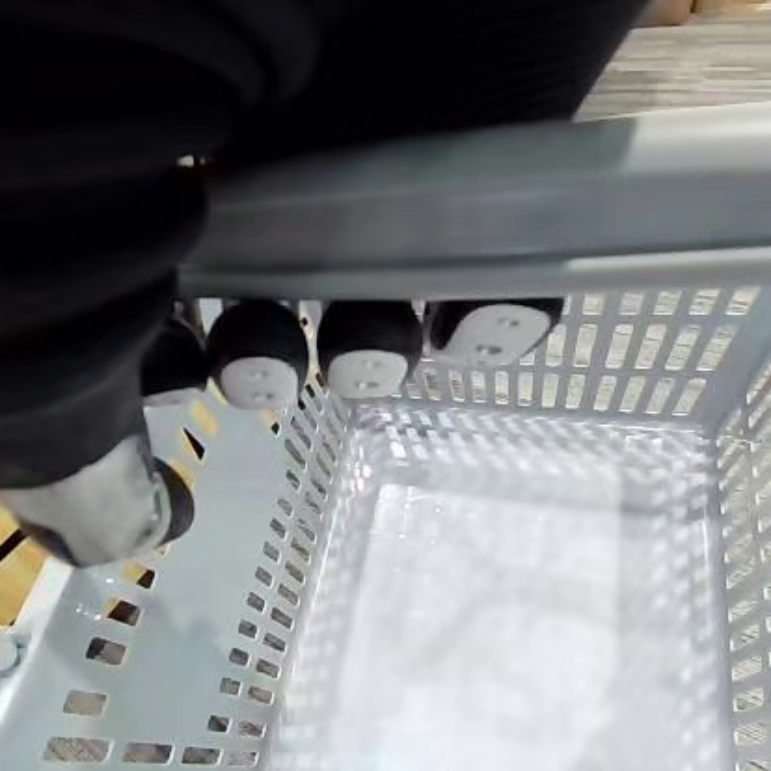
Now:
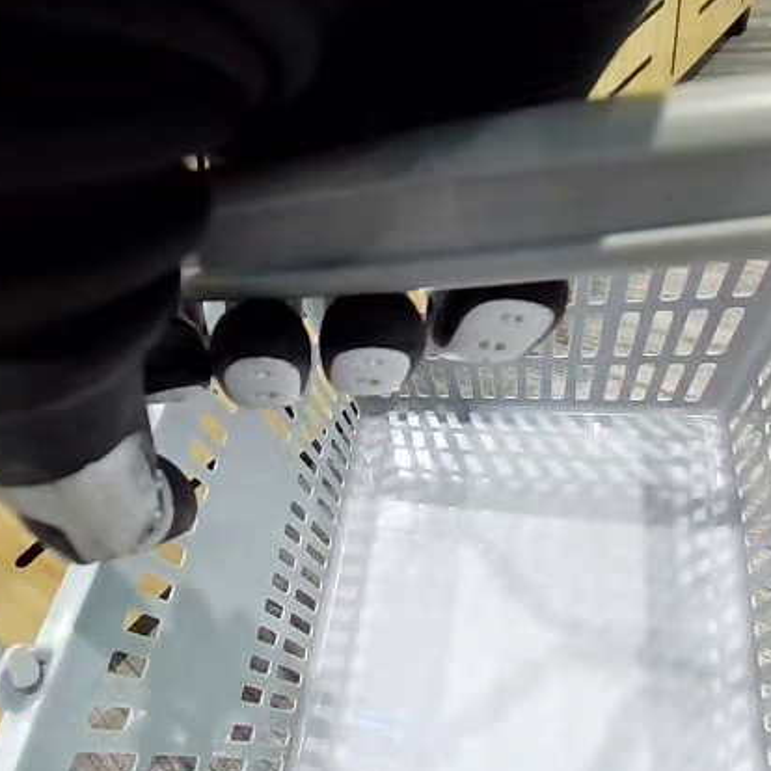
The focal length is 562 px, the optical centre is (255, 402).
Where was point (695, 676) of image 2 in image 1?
[626, 718]
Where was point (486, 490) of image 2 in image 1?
[419, 540]
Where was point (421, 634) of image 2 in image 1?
[366, 697]
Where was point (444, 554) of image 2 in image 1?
[382, 609]
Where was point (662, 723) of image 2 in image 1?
[599, 769]
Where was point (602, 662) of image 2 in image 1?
[540, 711]
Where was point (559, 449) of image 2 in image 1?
[485, 494]
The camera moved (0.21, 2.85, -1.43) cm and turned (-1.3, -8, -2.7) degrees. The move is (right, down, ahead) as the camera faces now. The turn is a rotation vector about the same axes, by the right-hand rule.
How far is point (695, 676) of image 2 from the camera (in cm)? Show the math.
Match in image 1: (626, 718)
Lens distortion: small
Without the rotation = (626, 718) rotated by (1.3, 8, 2.7) degrees = (727, 755)
Parallax in y = 755 - 676 = 79 px
Pixels from centre = 755 - 402 = 353 px
Depth = (focal length × move down - pixels from centre × move ahead) / parallax = (562 × 2.85 - 353 × (-1.43)) / 79 = (1601.7 - (-504.79)) / 79 = 2106.49 / 79 = 26.7 cm
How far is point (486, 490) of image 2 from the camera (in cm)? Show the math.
Match in image 1: (419, 540)
Lens distortion: small
Without the rotation = (419, 540) rotated by (1.3, 8, 2.7) degrees = (500, 543)
Parallax in y = 543 - 490 = 53 px
Pixels from centre = 543 - 402 = 141 px
Depth = (focal length × move down - pixels from centre × move ahead) / parallax = (562 × 2.85 - 141 × (-1.43)) / 53 = (1601.7 - (-201.63)) / 53 = 1803.33 / 53 = 34.0 cm
